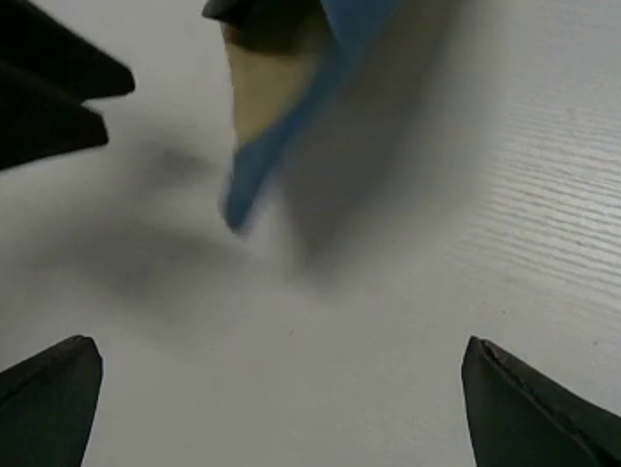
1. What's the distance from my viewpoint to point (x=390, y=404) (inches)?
about 12.7 inches
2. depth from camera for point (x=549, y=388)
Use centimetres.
about 11.1 centimetres
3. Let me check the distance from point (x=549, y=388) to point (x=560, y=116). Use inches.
about 9.0 inches
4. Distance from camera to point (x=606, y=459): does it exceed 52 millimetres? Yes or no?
yes
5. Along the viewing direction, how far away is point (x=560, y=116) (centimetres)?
about 31.3 centimetres
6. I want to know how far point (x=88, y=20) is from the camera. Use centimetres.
about 50.2 centimetres
